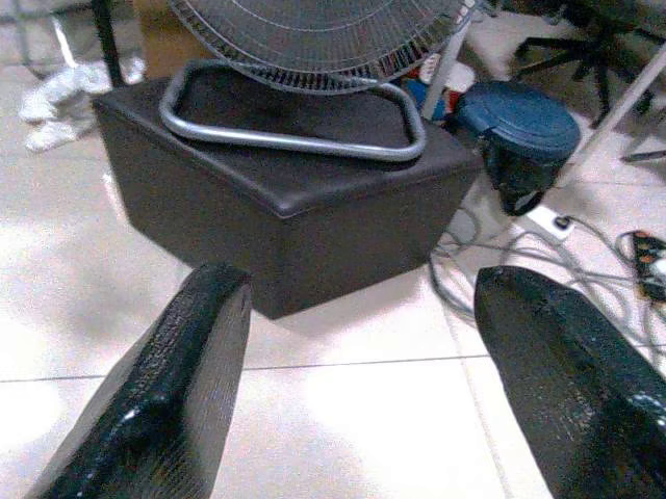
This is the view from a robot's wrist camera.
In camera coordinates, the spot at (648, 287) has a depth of 104 cm.
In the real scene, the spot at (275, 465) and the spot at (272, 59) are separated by 61 cm, point to point.
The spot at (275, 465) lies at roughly 67 cm from the camera.
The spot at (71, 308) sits 76 cm from the camera.
